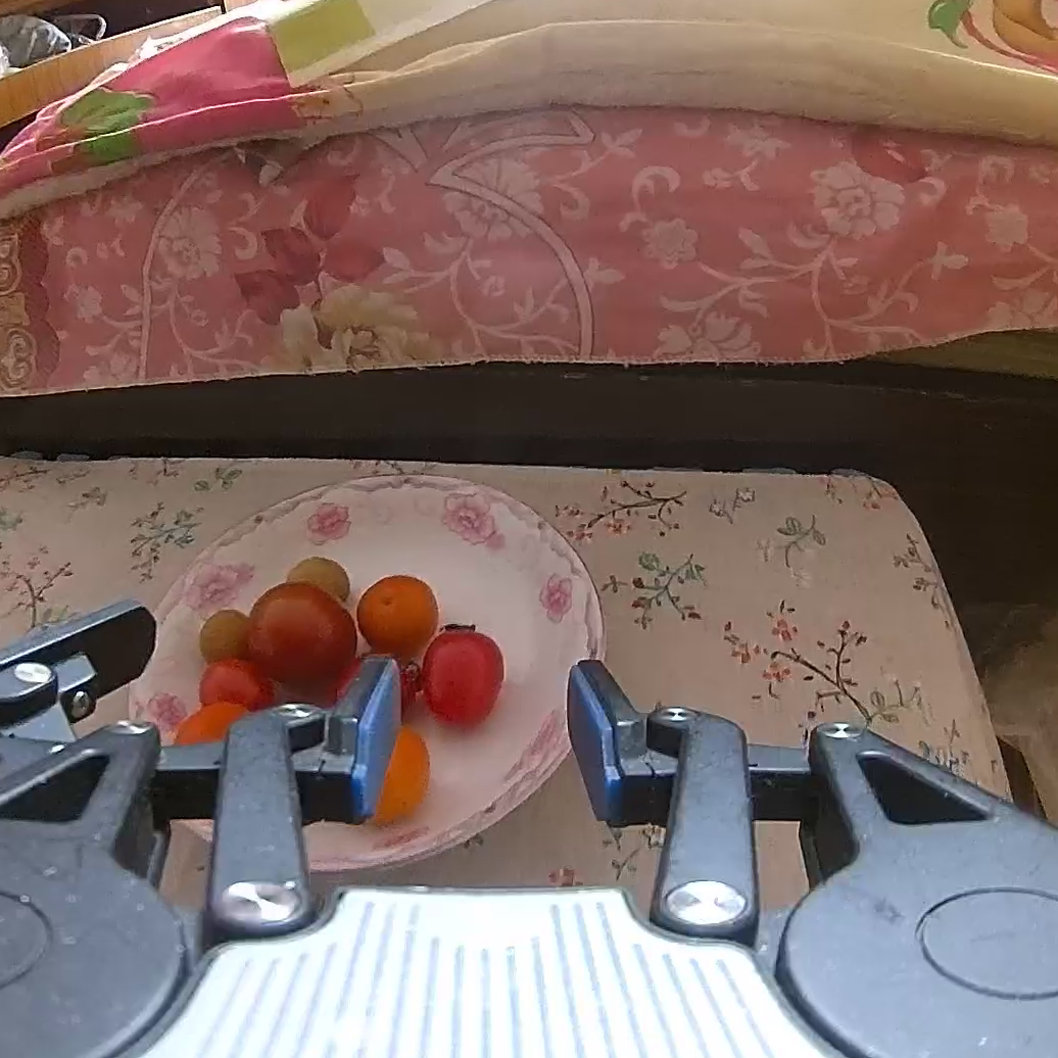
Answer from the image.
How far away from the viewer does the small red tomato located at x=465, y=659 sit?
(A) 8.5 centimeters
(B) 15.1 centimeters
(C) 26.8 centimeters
C
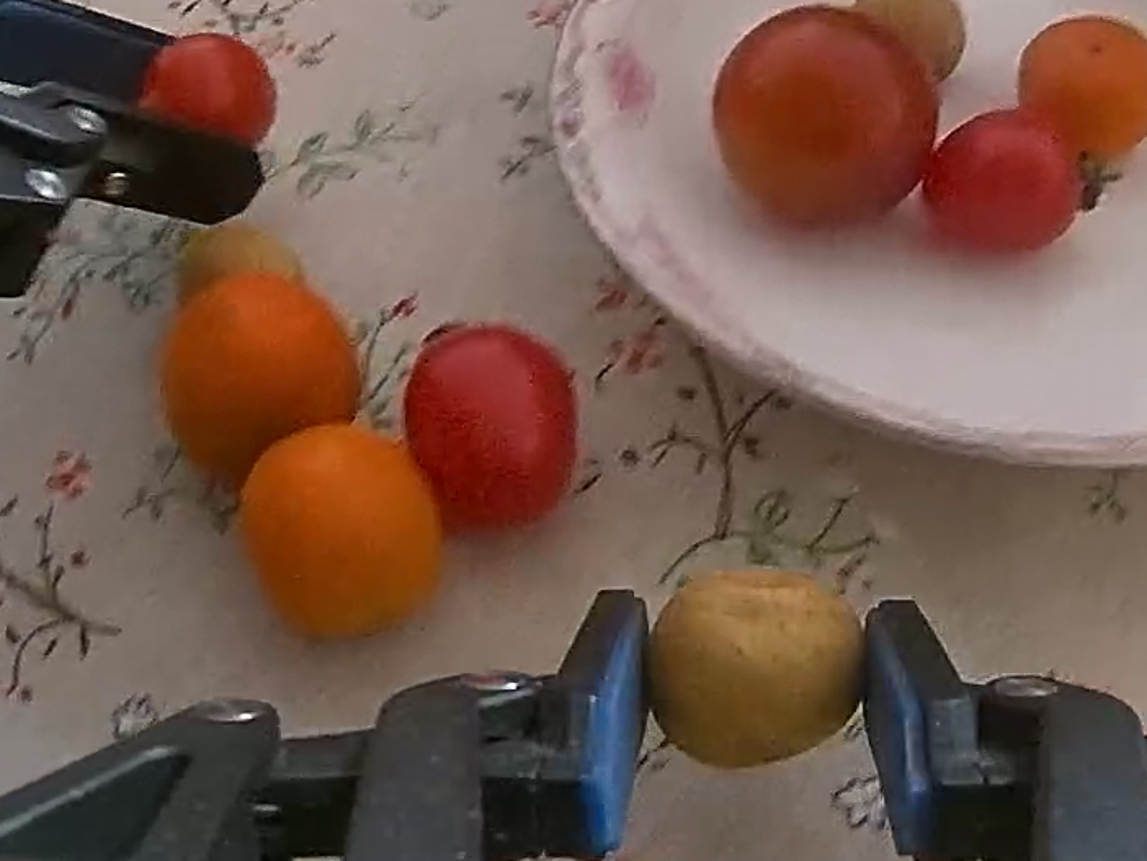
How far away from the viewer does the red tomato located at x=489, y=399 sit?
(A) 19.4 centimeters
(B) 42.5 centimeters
A
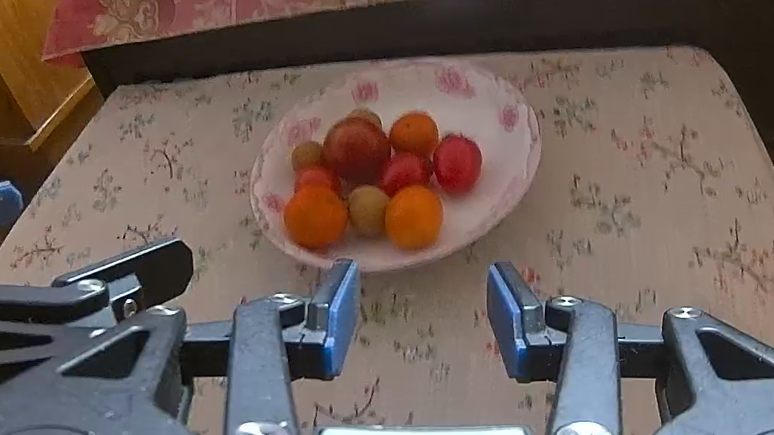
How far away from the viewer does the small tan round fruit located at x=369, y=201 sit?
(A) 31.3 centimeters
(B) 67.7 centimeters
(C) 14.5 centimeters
A
